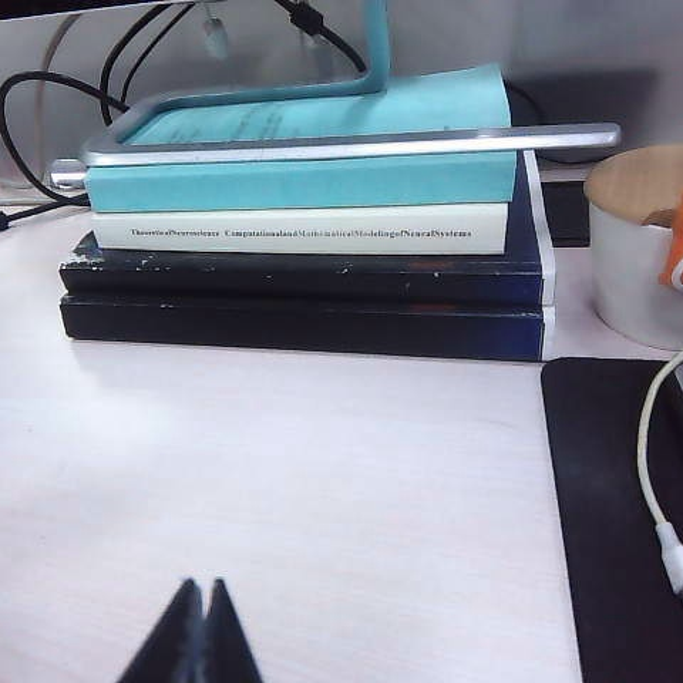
Distance of the white mug from the lens?
Options: 191 mm | 866 mm | 316 mm | 523 mm
316 mm
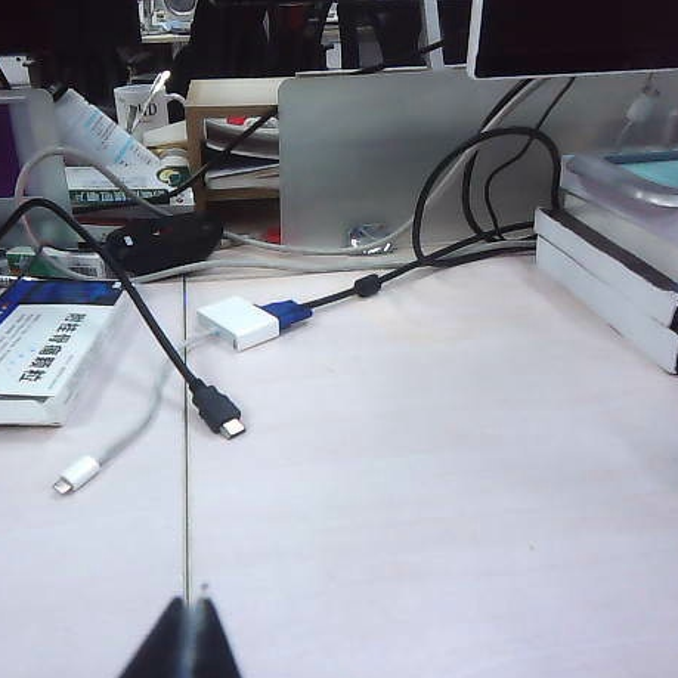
Distance of the blue-and-white box near [24, 353] from the lens?
Options: 206 mm | 460 mm | 138 mm | 308 mm
460 mm
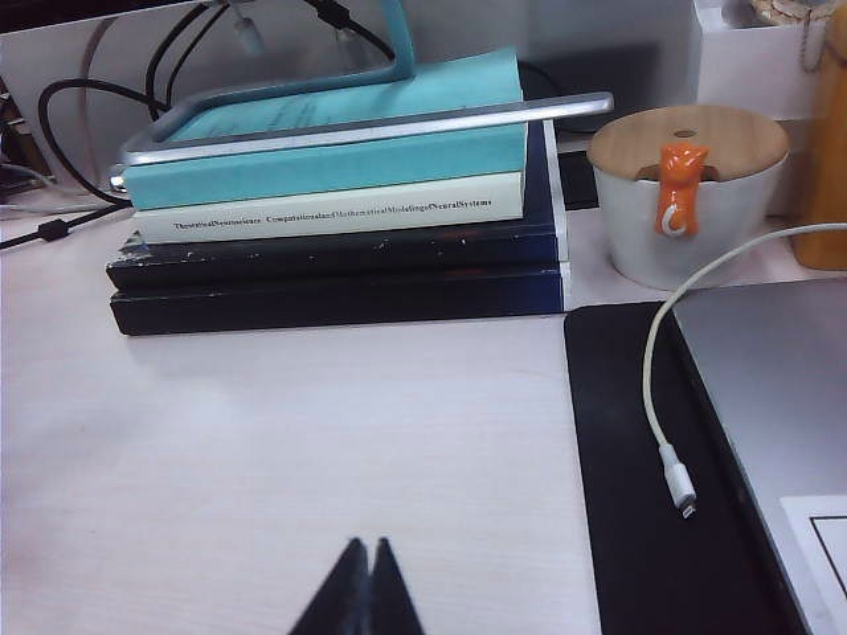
Distance of the wooden lid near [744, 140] from the lens?
Options: 326 mm | 612 mm
326 mm
